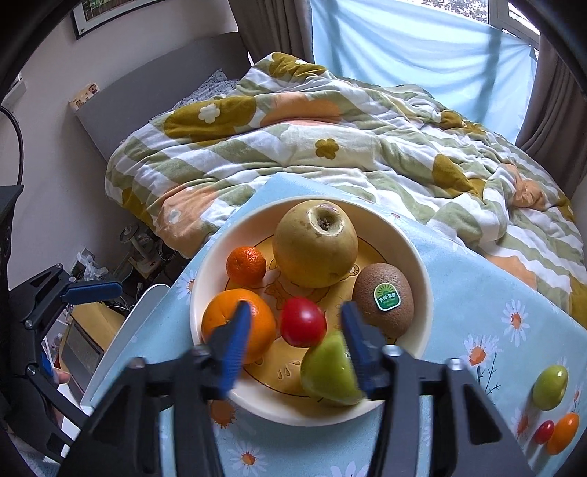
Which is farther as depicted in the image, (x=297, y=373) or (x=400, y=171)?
(x=400, y=171)

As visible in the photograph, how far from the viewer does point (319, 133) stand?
0.577 metres

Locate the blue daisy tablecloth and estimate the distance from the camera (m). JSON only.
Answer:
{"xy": [477, 294], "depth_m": 0.175}

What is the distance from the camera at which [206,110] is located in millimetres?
621

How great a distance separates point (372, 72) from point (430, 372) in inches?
57.53

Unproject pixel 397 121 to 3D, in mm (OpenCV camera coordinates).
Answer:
(346, -433, 604)

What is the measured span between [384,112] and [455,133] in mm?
324

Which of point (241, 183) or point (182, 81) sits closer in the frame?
point (241, 183)

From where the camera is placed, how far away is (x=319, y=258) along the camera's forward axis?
0.159 metres

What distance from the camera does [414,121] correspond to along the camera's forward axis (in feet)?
2.169

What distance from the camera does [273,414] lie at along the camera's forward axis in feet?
0.403

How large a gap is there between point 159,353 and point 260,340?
12.7 centimetres

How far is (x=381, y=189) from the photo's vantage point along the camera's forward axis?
0.481 m

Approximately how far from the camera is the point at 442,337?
0.163 m

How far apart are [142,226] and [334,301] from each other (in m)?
1.153

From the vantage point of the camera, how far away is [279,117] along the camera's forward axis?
2.105ft

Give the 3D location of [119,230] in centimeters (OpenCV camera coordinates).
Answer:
(-94.9, -11.0, 95.7)

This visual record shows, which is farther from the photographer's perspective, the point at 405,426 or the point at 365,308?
the point at 365,308
